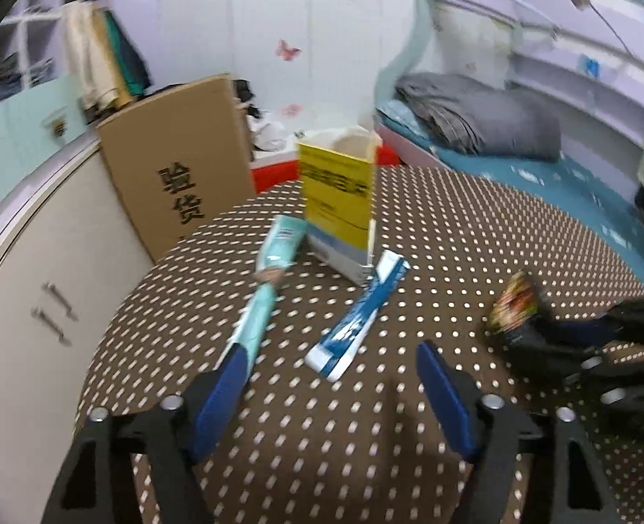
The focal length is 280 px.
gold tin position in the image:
no gold tin visible
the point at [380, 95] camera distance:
54.5 inches
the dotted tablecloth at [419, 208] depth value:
10.2 inches
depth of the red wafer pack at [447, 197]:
not in the image
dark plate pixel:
no dark plate in view
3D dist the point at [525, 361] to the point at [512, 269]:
3.8 inches
